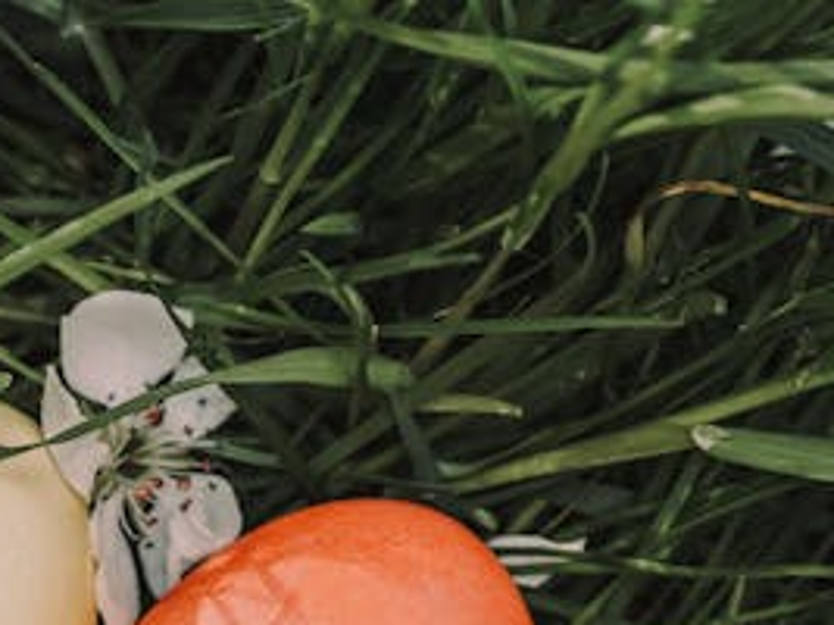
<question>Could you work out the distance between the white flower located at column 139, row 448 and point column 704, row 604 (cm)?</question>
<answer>5.8</answer>
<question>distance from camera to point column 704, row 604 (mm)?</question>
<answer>310</answer>
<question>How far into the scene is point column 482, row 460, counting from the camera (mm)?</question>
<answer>308</answer>
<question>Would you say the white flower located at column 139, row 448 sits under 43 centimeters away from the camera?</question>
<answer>Yes</answer>
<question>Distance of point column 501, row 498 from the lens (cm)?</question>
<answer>30.9</answer>
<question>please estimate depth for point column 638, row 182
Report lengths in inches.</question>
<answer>11.8</answer>
